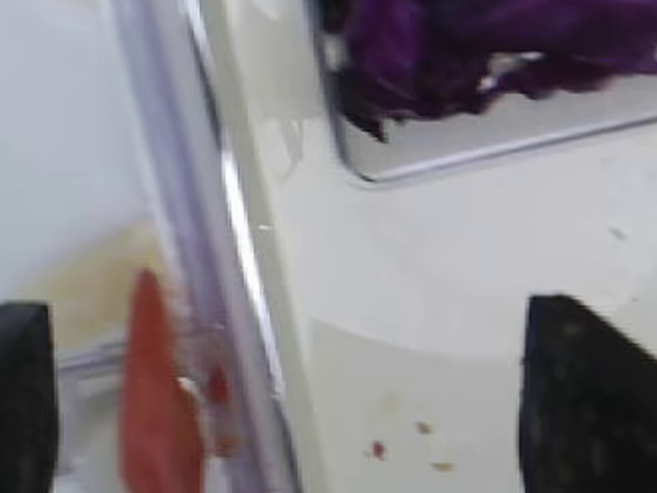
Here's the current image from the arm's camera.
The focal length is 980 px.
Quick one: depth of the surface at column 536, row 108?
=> About 27.9 cm
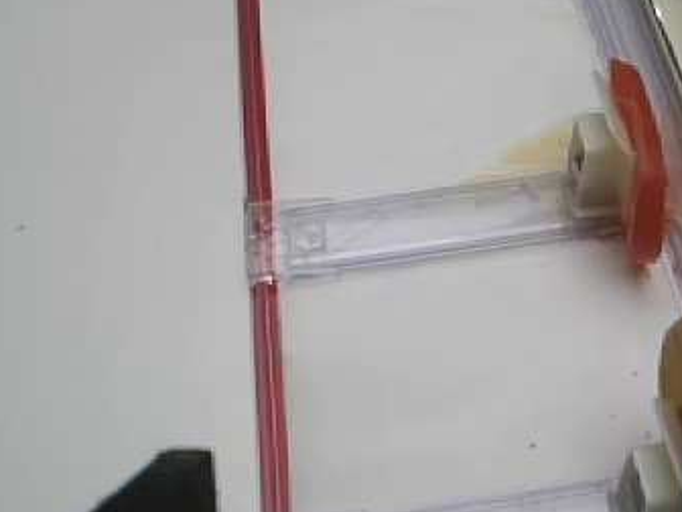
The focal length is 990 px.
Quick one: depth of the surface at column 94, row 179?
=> About 44.6 cm
